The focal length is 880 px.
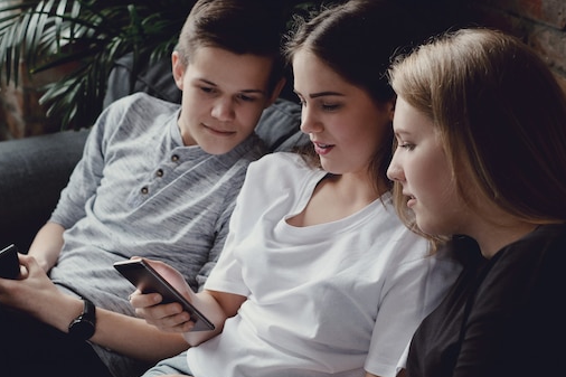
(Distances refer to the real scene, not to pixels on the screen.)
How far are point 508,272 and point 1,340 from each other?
0.95 meters

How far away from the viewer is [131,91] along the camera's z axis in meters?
2.08

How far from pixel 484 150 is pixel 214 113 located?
0.68 m

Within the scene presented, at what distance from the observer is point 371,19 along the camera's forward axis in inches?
56.0

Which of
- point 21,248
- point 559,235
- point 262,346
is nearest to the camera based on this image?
point 559,235

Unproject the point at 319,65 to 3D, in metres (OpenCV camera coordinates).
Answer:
(0.06, -0.20, 1.41)

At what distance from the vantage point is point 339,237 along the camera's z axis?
1419 mm

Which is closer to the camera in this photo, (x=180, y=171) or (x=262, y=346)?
(x=262, y=346)

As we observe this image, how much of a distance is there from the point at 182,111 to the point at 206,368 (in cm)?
56

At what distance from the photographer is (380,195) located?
1424mm

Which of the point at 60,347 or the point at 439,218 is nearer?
the point at 439,218

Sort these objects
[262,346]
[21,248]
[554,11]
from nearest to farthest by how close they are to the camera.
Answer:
[262,346] < [554,11] < [21,248]

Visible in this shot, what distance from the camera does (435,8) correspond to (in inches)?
78.1

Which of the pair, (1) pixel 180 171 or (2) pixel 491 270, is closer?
(2) pixel 491 270

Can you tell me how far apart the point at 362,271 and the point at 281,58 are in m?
0.54

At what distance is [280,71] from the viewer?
1.73 m

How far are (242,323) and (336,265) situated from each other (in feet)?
0.73

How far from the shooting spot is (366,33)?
142 cm

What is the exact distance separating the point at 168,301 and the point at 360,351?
33 cm

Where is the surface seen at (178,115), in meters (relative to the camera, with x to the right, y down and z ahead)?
(-0.22, -0.16, 1.89)

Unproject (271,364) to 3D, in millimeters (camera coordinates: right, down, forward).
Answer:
(-19, 279, 1393)

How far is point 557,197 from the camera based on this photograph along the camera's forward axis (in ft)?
3.74

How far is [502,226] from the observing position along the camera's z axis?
1.18m
